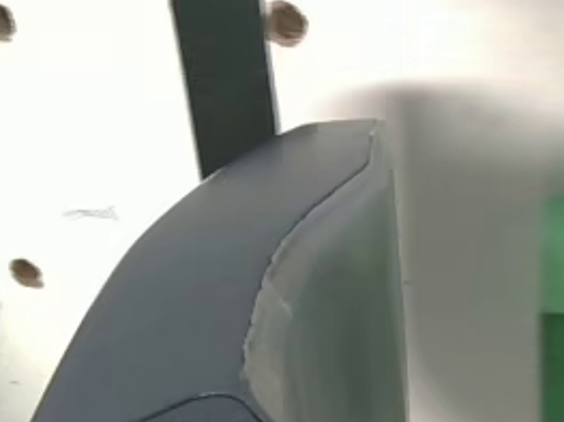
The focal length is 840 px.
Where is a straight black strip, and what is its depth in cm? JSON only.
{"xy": [217, 9], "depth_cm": 16.6}
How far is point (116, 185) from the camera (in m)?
0.192
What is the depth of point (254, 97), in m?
0.174
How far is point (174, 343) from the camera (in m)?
0.080
